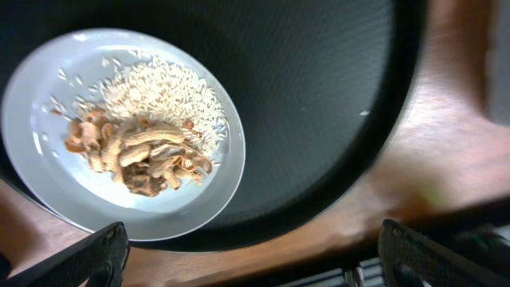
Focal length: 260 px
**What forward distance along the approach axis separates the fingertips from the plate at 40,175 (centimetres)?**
About 11.3 centimetres.

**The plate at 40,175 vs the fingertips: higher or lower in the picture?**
Higher.

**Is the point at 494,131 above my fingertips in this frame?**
Yes.

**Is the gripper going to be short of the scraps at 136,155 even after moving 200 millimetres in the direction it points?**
No.

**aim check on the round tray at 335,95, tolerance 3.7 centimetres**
No.

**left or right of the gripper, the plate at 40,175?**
Left.

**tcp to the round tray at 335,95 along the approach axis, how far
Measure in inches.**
About 6.1 inches.

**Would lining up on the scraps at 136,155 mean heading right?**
No.

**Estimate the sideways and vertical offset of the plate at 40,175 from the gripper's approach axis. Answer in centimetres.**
Left by 18.3 centimetres, then down by 4.8 centimetres.

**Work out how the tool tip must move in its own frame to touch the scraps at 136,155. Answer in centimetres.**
Left by 9.4 centimetres, then down by 2.7 centimetres, then forward by 10.9 centimetres.

